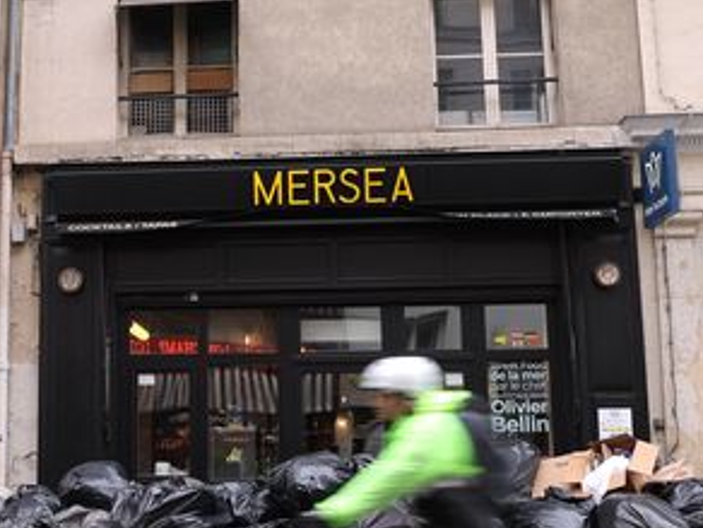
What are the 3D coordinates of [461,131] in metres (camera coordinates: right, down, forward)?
(1.05, -1.30, 12.39)

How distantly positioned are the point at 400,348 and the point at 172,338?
2253 mm

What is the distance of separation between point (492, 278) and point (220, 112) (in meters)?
3.22

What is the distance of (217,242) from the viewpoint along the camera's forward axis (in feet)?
40.0

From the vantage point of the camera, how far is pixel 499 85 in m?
12.8

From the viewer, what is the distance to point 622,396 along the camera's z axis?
474 inches

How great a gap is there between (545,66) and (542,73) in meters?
0.08

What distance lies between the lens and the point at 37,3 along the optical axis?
1260 cm

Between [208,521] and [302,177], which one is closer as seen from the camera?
[208,521]

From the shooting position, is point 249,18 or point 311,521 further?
point 249,18

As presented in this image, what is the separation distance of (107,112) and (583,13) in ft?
15.9

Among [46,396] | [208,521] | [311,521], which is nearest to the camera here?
[311,521]

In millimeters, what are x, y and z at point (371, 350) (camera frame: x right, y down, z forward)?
(185, 850, 12302)

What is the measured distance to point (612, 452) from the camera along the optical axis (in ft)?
34.4

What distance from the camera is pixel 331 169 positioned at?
12.1 metres

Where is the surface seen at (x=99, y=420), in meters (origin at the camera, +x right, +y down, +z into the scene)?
(-2.44, 1.53, 11.84)

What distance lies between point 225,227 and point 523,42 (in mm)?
3623

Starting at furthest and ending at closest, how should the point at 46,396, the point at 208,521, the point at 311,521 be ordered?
the point at 46,396, the point at 208,521, the point at 311,521

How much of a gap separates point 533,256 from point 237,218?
113 inches

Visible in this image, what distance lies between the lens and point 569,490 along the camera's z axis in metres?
9.74

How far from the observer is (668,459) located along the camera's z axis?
12.0 metres

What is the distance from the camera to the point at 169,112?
12.7 m

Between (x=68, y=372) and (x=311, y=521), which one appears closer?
(x=311, y=521)
